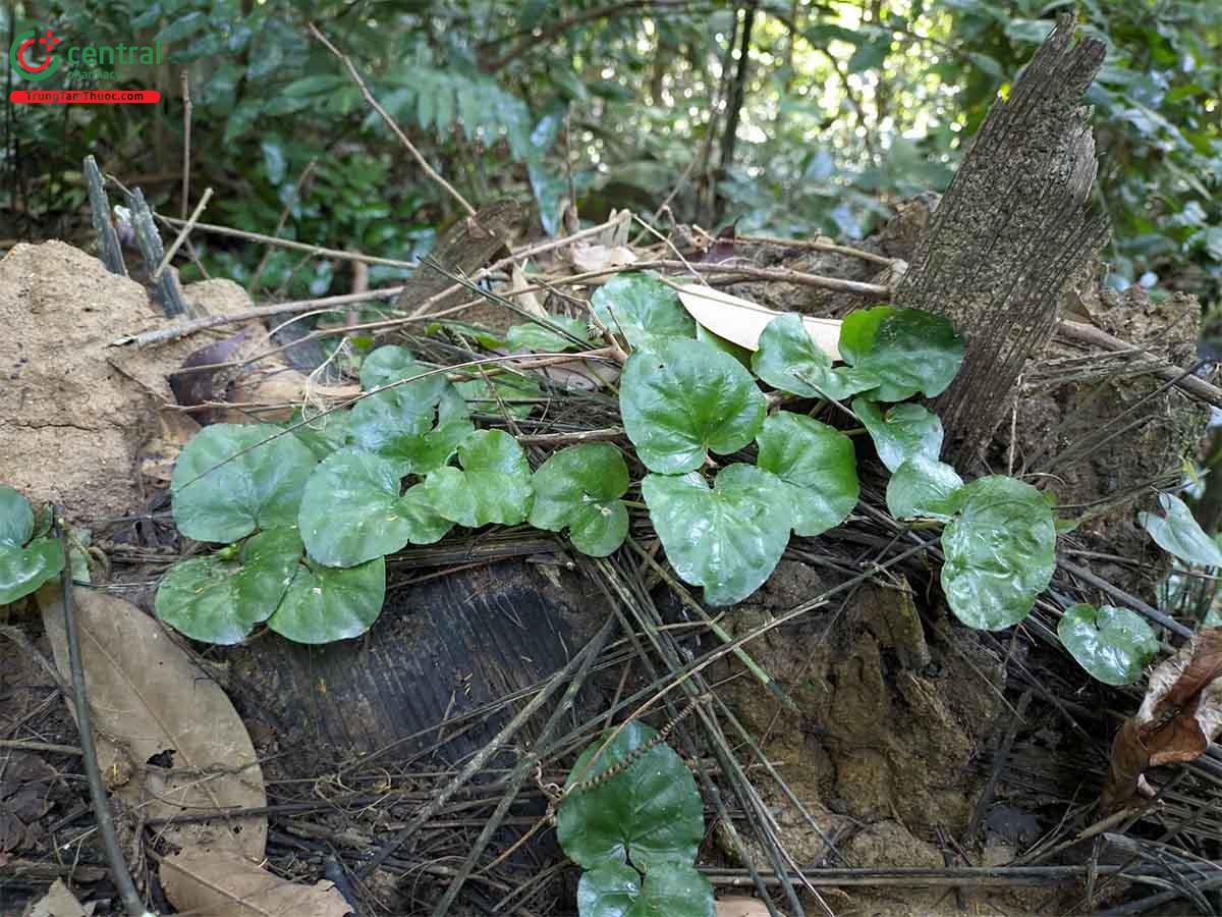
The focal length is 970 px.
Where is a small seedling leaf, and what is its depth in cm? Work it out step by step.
Position in the image: (721, 528)
Edges: (641, 490), (782, 552)
Apparent size = √((782 − 641)² + (552 − 490)²) = 154 px
Physical size ≈ 5.8 cm
Distance from the camera = focal length × physical size / apparent size = 970 × 5.8 / 154 = 36.5 cm
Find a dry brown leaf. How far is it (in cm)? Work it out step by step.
Position in the image: (160, 722)
Edges: (55, 586), (253, 855)
Apparent size = √((253 − 55)² + (855 − 586)²) = 334 px
Physical size ≈ 13.4 cm
Distance from the camera = focal length × physical size / apparent size = 970 × 13.4 / 334 = 38.9 cm
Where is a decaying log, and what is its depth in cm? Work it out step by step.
Position in the image: (1012, 234)
Edges: (949, 459), (1070, 18)
Apparent size = √((1070 − 949)² + (459 − 18)²) = 457 px
Physical size ≈ 18.8 cm
Distance from the camera = focal length × physical size / apparent size = 970 × 18.8 / 457 = 39.9 cm
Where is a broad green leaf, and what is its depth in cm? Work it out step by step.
Position in the image: (997, 551)
Edges: (984, 629), (1009, 478)
Apparent size = √((1009 − 984)² + (629 − 478)²) = 153 px
Physical size ≈ 5.9 cm
Distance from the camera = focal length × physical size / apparent size = 970 × 5.9 / 153 = 37.4 cm
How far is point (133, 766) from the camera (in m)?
0.386
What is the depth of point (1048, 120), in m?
0.389
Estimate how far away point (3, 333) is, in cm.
45.8
